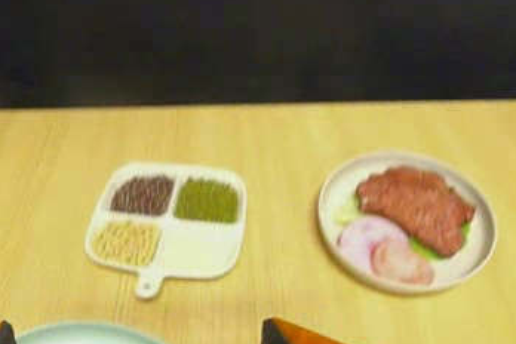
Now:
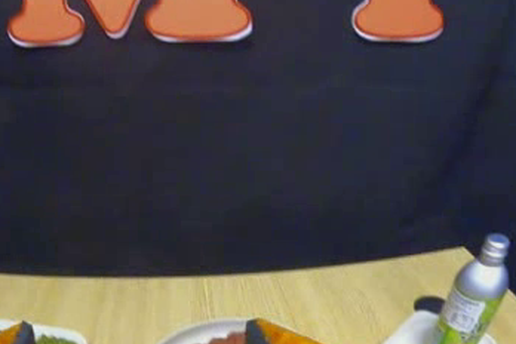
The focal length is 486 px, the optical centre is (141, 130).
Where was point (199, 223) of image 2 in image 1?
[326, 54]
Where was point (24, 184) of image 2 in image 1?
[136, 13]
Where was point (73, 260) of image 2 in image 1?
[186, 96]
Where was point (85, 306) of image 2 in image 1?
[223, 140]
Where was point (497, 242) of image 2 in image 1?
out of view
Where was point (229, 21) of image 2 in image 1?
out of view
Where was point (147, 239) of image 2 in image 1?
[270, 71]
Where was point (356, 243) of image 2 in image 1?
[471, 87]
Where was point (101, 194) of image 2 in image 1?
[224, 22]
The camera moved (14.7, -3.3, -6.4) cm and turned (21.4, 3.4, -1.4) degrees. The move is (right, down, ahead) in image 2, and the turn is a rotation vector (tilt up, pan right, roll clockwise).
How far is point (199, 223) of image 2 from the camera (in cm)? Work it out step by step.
Same point in image 1: (326, 54)
Lens distortion: too large to triangulate
Estimated depth ≈ 77.9 cm
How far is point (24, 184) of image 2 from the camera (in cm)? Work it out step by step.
Same point in image 1: (136, 13)
Lens distortion: too large to triangulate
Estimated depth ≈ 79.4 cm
